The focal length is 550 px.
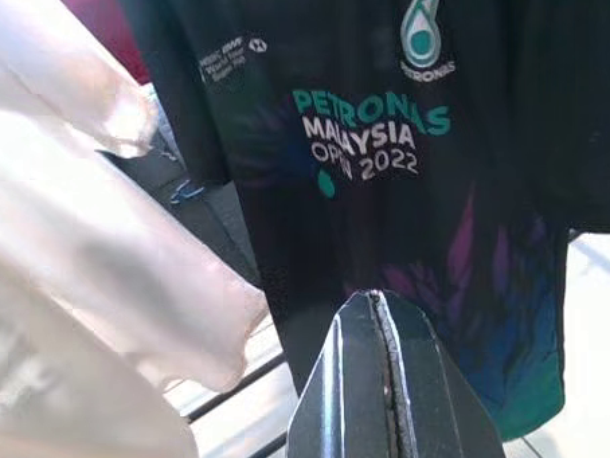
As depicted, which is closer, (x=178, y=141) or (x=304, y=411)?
(x=304, y=411)

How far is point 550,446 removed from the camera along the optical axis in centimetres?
72.9

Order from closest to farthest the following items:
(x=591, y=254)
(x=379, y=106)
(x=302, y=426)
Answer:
1. (x=302, y=426)
2. (x=379, y=106)
3. (x=591, y=254)

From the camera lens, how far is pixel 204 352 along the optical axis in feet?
1.932

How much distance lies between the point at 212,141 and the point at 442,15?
258 mm

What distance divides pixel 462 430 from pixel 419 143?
0.339 metres

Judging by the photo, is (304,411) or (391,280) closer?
(304,411)

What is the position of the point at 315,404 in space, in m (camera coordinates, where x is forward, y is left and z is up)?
(0.076, -0.001, -0.025)

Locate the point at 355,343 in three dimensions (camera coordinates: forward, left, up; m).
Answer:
(0.084, -0.008, -0.018)

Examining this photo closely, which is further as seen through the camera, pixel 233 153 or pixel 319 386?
pixel 233 153

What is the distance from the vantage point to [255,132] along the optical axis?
47.2 centimetres

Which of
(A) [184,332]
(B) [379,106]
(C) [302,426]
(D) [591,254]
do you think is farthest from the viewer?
(D) [591,254]

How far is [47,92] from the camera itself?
0.438 metres

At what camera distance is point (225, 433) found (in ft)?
2.800

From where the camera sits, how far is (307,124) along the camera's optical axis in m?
0.450

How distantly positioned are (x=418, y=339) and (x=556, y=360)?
0.502m

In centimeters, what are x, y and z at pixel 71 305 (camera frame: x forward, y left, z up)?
(50.4, 21.4, -7.0)

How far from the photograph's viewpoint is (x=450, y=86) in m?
0.341

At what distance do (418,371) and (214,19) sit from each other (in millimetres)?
399

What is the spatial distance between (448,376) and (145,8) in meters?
0.429

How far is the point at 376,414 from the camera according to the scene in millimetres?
71

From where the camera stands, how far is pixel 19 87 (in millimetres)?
435

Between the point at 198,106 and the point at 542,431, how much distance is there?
0.640 m
